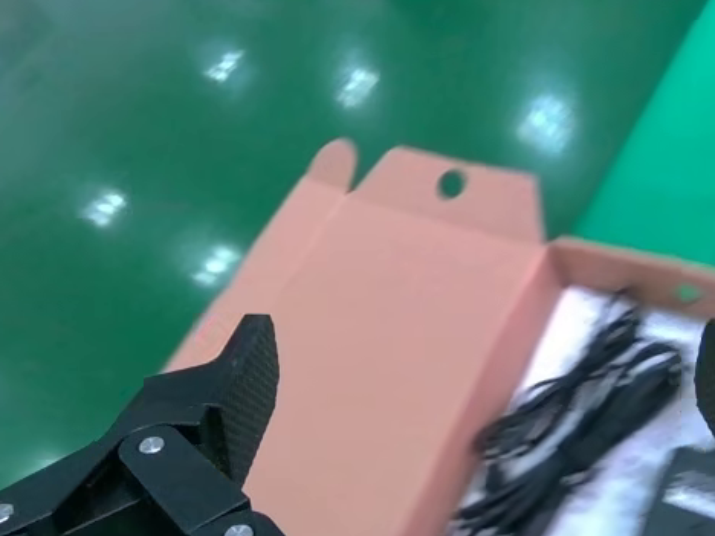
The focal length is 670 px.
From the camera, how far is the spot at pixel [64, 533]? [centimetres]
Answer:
10.0 centimetres from the camera.
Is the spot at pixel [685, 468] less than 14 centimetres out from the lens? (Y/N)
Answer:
N.
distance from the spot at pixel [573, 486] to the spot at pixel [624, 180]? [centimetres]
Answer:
Somewhere around 23.6 centimetres.
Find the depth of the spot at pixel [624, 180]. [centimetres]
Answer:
48.0 centimetres.
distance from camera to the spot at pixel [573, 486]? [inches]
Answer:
The camera is 14.4 inches from the spot at pixel [573, 486].
